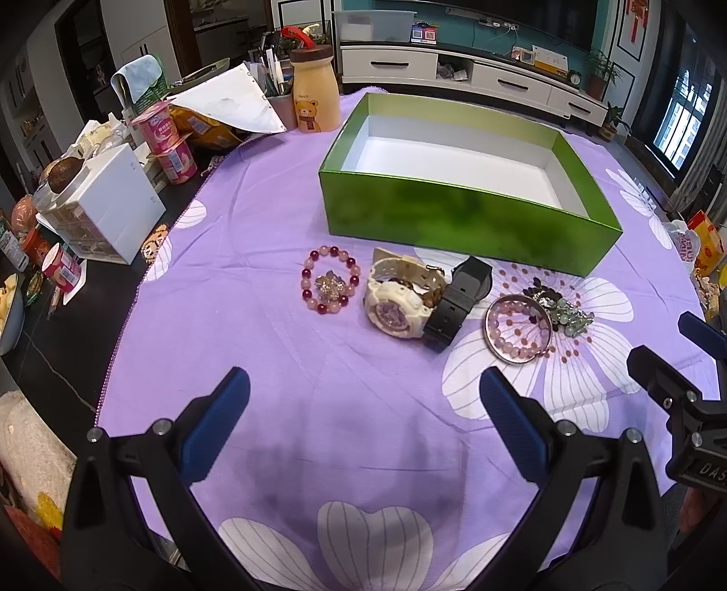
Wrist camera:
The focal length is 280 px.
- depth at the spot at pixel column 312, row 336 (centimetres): 20.7
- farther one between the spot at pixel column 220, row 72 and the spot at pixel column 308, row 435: spot at pixel column 220, row 72
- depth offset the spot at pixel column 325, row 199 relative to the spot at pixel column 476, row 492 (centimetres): 8.3
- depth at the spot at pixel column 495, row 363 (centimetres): 19.1
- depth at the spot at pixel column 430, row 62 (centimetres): 129.1
